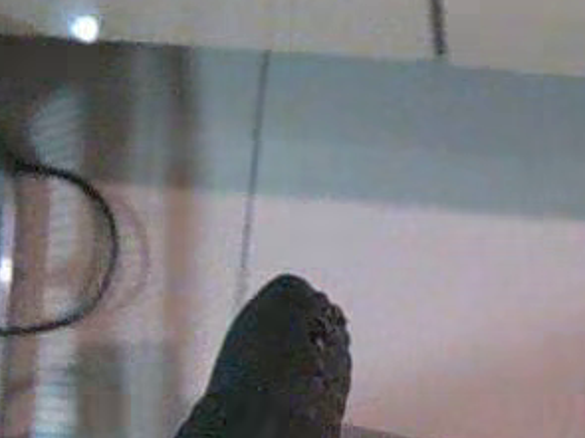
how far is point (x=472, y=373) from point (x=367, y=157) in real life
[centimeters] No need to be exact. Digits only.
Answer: 19
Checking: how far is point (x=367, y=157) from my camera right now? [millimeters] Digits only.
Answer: 637
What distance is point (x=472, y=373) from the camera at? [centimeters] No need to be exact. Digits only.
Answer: 60
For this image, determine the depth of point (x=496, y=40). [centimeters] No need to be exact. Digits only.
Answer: 49
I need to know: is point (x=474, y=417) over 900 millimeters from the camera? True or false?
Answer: false
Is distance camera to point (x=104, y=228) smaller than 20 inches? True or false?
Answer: false
